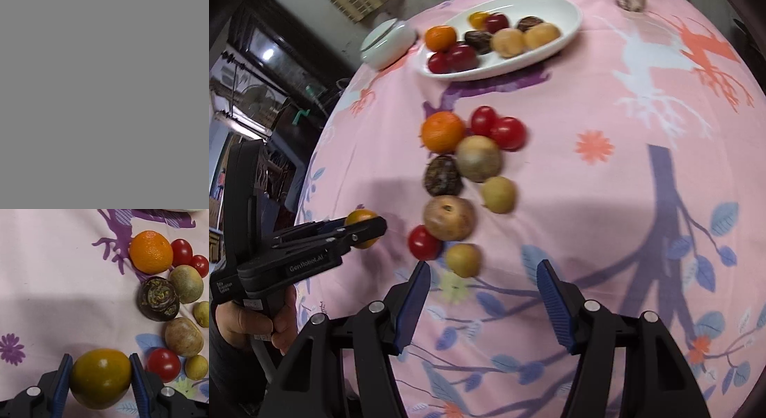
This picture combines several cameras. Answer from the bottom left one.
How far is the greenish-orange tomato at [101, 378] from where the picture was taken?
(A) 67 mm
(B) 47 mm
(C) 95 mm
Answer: (C)
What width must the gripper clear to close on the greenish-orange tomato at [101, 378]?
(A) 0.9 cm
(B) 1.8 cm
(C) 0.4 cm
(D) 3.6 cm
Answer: (D)
